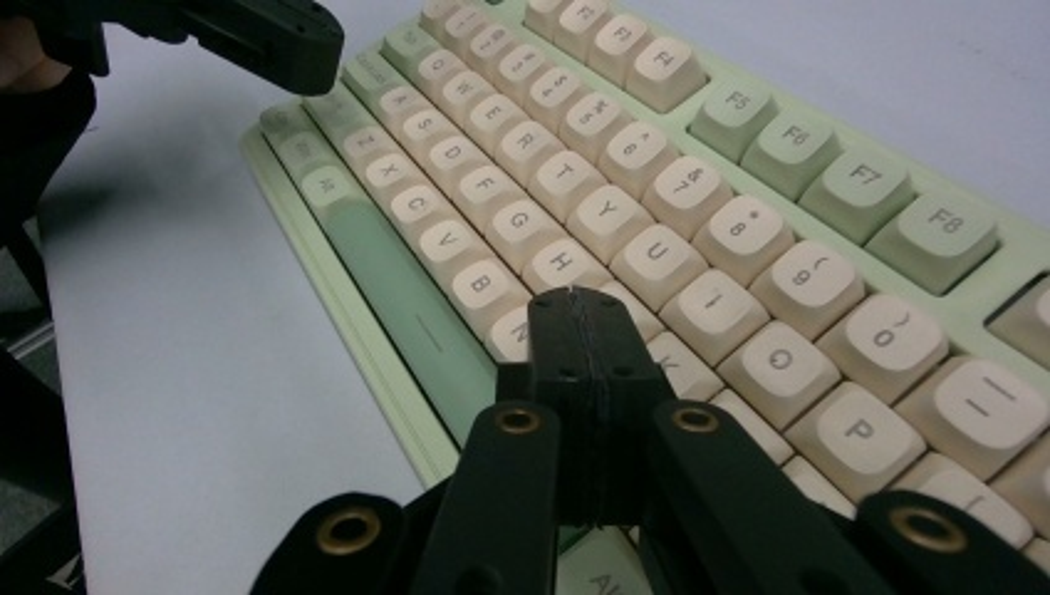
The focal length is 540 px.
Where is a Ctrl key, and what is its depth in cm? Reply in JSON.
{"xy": [600, 566], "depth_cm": 10.1}
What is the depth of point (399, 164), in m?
0.171
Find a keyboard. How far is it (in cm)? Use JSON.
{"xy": [533, 152], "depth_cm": 16.0}
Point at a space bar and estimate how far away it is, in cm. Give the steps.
Location: (446, 358)
Edges: (389, 336), (444, 299)
Apparent size = sqrt((444 - 389)^2 + (336 - 299)^2) = 66 px
Physical size ≈ 1.7 cm
Depth = focal length * physical size / apparent size = 540 * 1.7 / 66 = 13.9 cm
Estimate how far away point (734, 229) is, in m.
0.127
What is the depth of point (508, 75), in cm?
17.8
